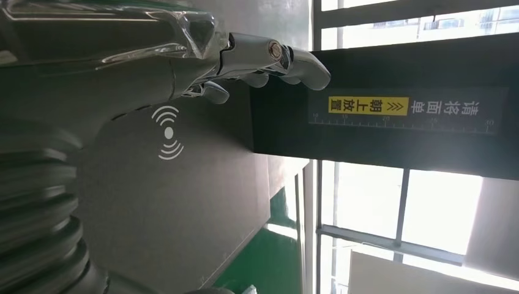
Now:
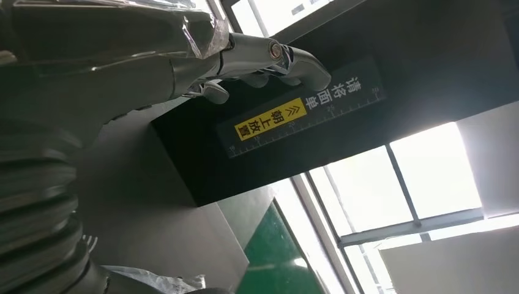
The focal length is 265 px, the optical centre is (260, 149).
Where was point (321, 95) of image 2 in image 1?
[431, 105]
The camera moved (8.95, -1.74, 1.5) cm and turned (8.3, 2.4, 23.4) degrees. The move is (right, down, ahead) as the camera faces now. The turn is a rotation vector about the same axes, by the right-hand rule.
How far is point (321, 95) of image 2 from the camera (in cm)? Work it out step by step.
Same point in image 1: (431, 105)
Lens distortion: small
With the camera's turn undone = (431, 105) rotated by (-8.3, -2.4, -23.4) degrees = (389, 85)
Shift in x = 389 - 321 = 68 px
Pixels from centre = 389 - 260 = 129 px
Depth = (focal length * move right - pixels from centre * move ahead) / shift = (265 * 8.95 - 129 * 1.5) / 68 = (2371.75 - 193.5) / 68 = 2178.25 / 68 = 32.0 cm
